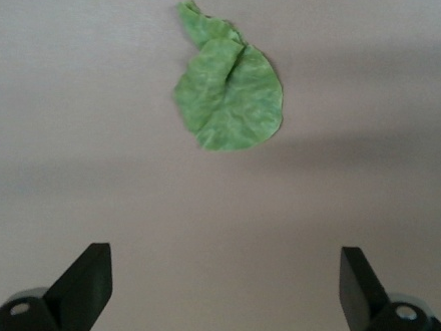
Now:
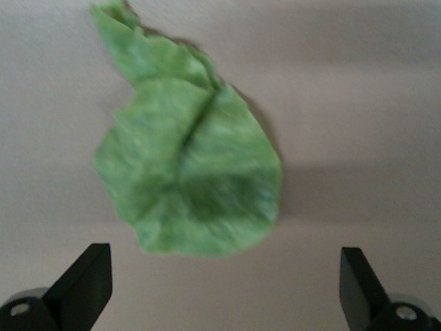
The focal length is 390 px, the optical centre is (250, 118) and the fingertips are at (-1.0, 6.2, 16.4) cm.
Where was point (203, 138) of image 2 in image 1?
[238, 75]
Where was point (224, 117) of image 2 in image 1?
[249, 61]
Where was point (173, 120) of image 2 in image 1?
[223, 62]
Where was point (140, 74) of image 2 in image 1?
[202, 40]
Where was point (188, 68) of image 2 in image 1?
[230, 35]
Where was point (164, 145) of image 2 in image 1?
[219, 77]
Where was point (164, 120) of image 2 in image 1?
[219, 62]
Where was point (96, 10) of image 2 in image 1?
[178, 5]
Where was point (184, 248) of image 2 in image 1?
[227, 146]
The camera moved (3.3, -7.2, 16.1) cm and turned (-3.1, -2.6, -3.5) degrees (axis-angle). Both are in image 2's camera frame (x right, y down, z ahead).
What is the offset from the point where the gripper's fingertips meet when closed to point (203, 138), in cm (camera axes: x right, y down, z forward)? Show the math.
In image 1: (238, 75)
Lens distortion: small
With the camera's turn undone = (238, 75) rotated by (3.1, 2.6, 3.5) degrees = (259, 53)
Shift in y = 53 − 138 = -85 px
Pixels from centre = 53 − 118 = -65 px
Depth = (focal length × move down − pixels from centre × move ahead) ÷ shift = (390 × (-7.2) − (-65) × 16.1) ÷ (-85) = (-2808 − (-1046.5)) ÷ (-85) = -1761.5 ÷ (-85) = 20.7 cm
Right of the camera = (x − centre x) × depth ÷ focal length = (203 − 250) × 20.7 ÷ 390 = -2.5 cm
Down from the camera = (y − centre y) × depth ÷ focal length = (138 − 118) × 20.7 ÷ 390 = 1.1 cm
Offset = (right, down, depth) − fingertips = (-2.5, 1.1, 20.7) − (-1.0, 6.2, 16.4) = (-1.5, -5.1, 4.3) cm
Between the fingers? no
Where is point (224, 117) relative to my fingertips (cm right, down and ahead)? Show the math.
In image 1: (249, 61)
Lens distortion: small
With the camera's turn undone = (249, 61) rotated by (3.1, 2.6, 3.5) degrees = (271, 40)
Shift in y = 40 − 117 = -77 px
Pixels from centre = 40 − 118 = -78 px
Depth = (focal length × move down − pixels from centre × move ahead) ÷ shift = (390 × (-7.2) − (-78) × 16.1) ÷ (-77) = (-2808 − (-1255.8)) ÷ (-77) = -1552.2 ÷ (-77) = 20.2 cm
Right of the camera = (x − centre x) × depth ÷ focal length = (224 − 250) × 20.2 ÷ 390 = -1.3 cm
Down from the camera = (y − centre y) × depth ÷ focal length = (117 − 118) × 20.2 ÷ 390 = -0.1 cm
Offset = (right, down, depth) − fingertips = (-1.3, -0.1, 20.2) − (-1.0, 6.2, 16.4) = (-0.3, -6.3, 3.8) cm
Between the fingers? no
